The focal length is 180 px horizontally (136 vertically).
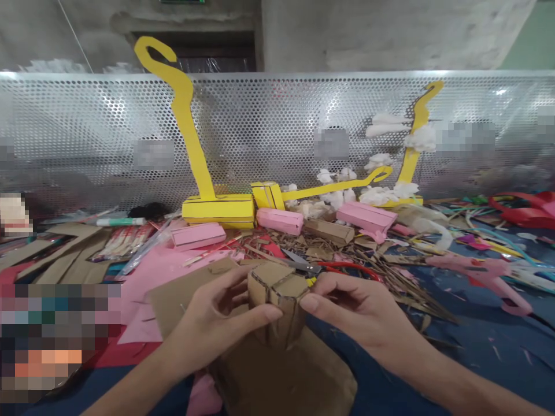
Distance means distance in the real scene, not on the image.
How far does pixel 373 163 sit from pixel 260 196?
1.234 ft

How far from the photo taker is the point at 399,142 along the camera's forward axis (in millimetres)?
568

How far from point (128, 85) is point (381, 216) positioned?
1.36 meters

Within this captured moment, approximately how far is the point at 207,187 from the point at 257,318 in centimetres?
40.2

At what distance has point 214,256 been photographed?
0.42 m

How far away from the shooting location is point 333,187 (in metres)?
0.56

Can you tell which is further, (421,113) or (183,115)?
(421,113)

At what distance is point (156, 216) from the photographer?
0.57 m

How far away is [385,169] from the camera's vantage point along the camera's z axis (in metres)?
0.57

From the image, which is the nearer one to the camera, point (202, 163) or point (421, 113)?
point (202, 163)

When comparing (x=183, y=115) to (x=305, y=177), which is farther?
(x=305, y=177)

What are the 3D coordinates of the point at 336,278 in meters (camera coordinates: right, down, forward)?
(0.063, 0.100, 0.197)

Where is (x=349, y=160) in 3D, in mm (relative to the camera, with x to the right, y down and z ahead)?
(225, -199, 579)

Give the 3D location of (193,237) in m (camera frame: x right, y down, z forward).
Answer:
(-0.203, 0.095, 0.431)

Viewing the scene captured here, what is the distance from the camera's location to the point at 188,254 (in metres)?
0.41

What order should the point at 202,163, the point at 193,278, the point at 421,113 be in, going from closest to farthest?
the point at 193,278 → the point at 202,163 → the point at 421,113

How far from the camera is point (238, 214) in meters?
0.47

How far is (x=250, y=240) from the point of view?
46.7 centimetres

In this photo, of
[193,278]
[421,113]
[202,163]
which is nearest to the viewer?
[193,278]

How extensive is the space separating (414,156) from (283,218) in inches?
17.91

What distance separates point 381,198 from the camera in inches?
21.35

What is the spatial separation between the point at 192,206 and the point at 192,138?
0.22m

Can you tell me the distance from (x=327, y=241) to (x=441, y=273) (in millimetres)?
223
